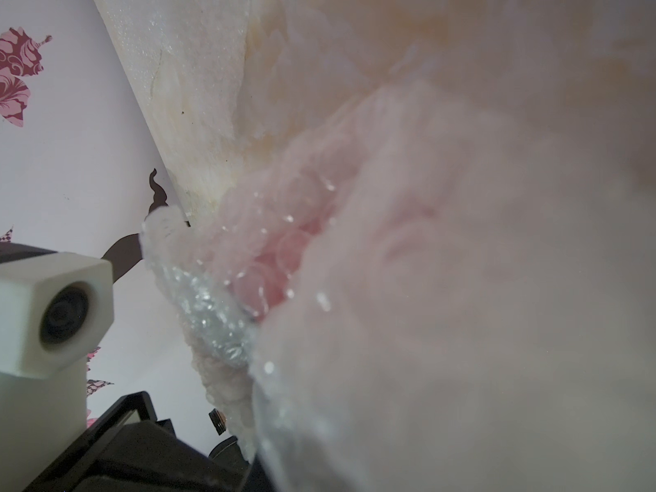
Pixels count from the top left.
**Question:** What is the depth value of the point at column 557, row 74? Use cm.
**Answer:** Maybe 7.5 centimeters.

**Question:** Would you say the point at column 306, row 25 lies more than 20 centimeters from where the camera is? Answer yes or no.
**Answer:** no

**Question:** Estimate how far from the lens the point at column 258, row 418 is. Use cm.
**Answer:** About 7.4 centimeters.

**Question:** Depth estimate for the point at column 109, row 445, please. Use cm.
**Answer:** 10.2 centimeters from the camera.

